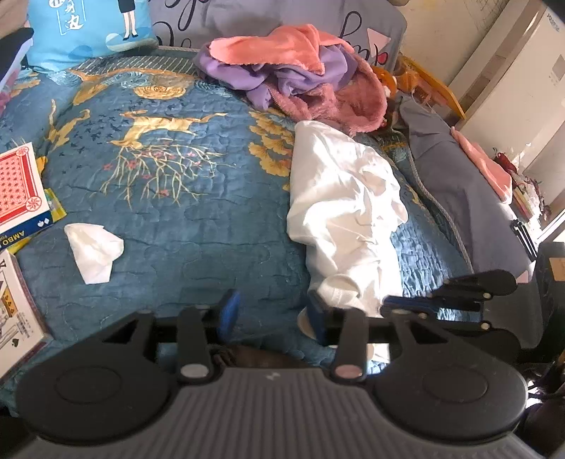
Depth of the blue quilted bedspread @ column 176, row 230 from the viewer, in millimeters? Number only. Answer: 237
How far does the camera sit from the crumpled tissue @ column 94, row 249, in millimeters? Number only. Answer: 179
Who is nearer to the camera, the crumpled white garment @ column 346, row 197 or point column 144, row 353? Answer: point column 144, row 353
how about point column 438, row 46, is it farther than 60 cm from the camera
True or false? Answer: true
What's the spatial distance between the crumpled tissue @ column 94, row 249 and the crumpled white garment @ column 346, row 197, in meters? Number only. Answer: 0.278
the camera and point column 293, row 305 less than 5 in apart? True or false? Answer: false
